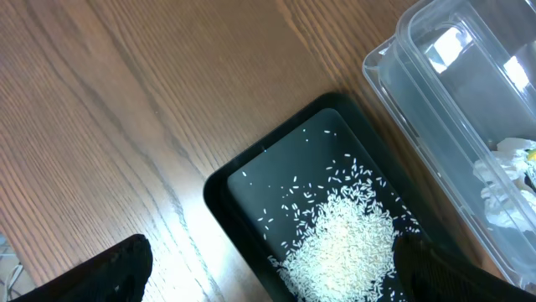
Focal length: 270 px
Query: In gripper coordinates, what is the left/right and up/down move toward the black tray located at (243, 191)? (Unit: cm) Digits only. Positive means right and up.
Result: [-3.1, -11.4]
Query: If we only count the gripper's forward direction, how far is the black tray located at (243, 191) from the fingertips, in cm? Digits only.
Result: 20.0
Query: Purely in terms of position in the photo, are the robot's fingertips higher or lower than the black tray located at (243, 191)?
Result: lower
